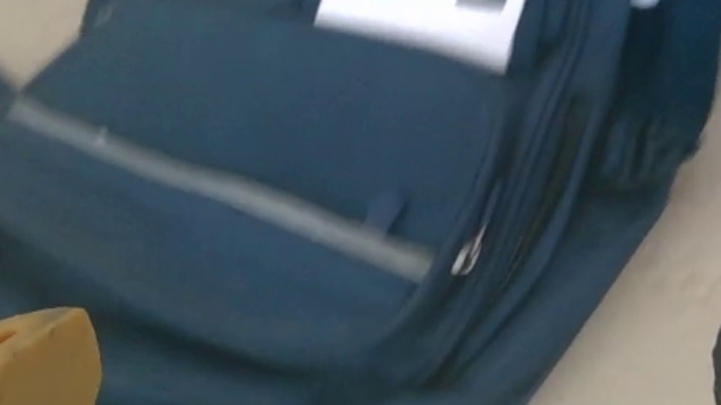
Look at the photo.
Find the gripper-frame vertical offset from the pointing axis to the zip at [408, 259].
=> Down by 3.5 inches
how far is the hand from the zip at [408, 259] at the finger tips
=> ~6.1 inches
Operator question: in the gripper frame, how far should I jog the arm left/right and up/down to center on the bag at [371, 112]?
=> Left by 0.7 inches, down by 2.4 inches
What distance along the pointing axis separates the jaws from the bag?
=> ~7.6 inches
